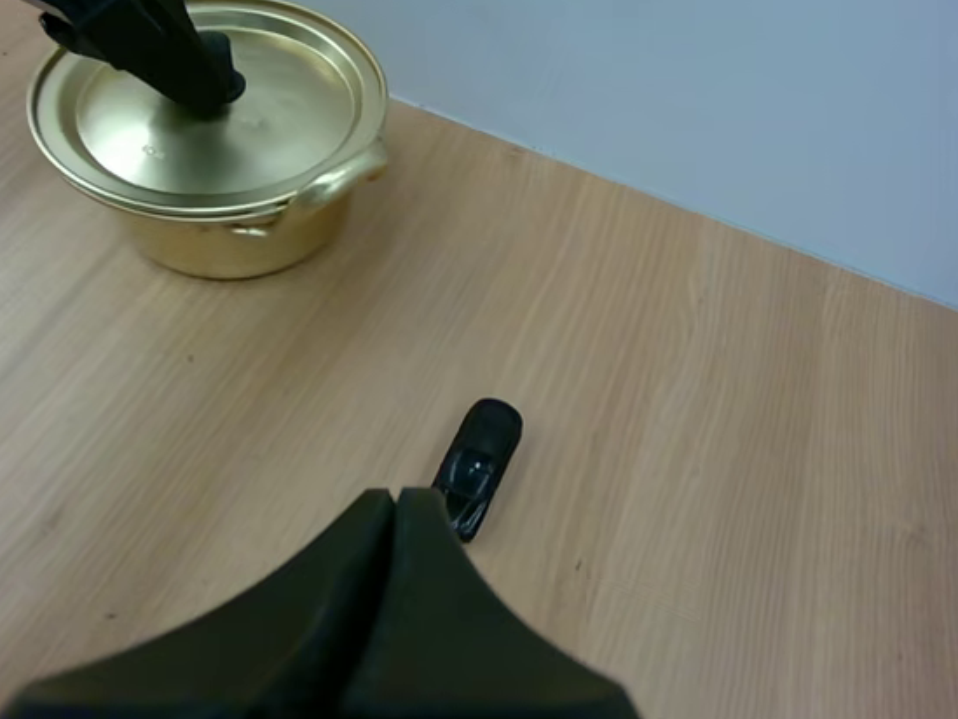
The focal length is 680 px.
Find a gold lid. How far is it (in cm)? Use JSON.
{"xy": [311, 109], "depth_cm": 33.5}
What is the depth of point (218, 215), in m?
0.293
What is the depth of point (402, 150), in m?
0.431
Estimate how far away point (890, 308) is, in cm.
41.2
